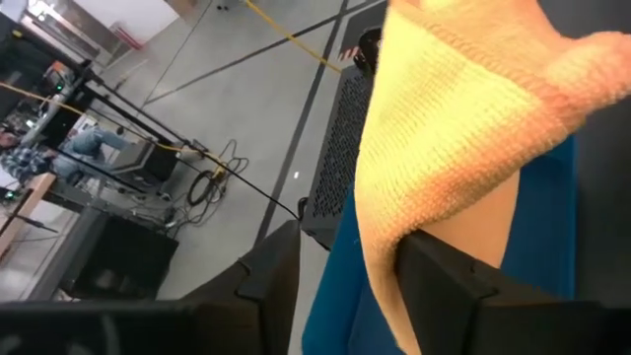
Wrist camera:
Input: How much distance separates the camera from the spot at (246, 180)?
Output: The z-distance from the camera to the spot at (246, 180) is 2.1 m.
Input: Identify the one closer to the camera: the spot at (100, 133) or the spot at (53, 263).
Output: Of the spot at (100, 133) and the spot at (53, 263), the one in front from the camera's view is the spot at (53, 263).
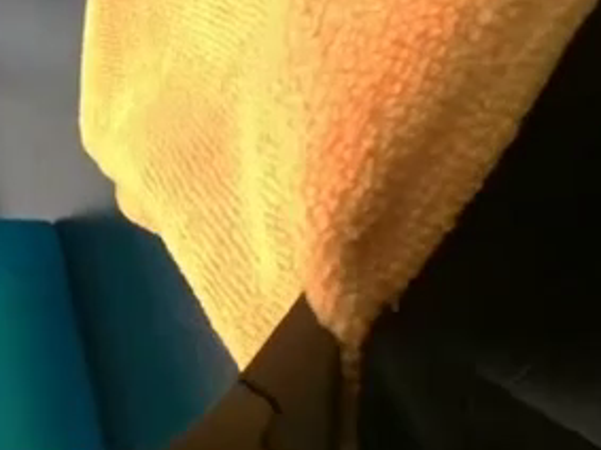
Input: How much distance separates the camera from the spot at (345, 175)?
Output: The z-distance from the camera to the spot at (345, 175) is 0.1 m.
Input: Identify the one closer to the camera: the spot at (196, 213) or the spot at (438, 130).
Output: Of the spot at (196, 213) and the spot at (438, 130), the one in front from the camera's view is the spot at (438, 130).
